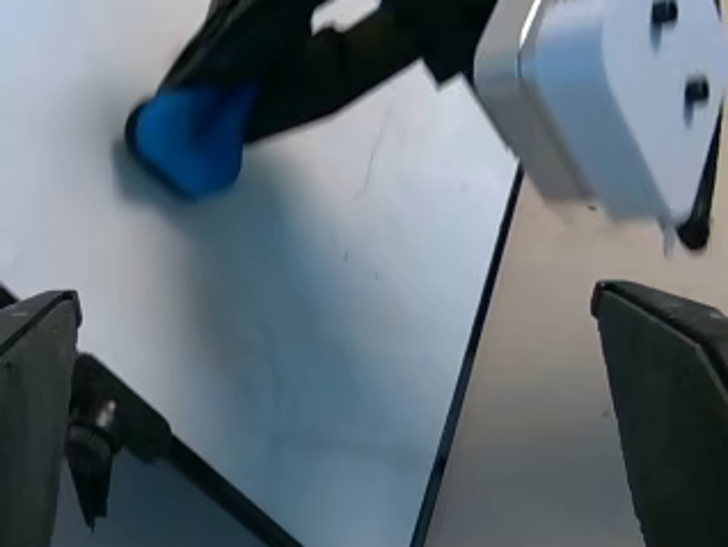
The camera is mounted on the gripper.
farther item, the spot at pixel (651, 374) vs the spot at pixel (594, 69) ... the spot at pixel (594, 69)
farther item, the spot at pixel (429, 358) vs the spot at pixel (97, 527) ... the spot at pixel (429, 358)
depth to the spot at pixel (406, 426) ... 11 in
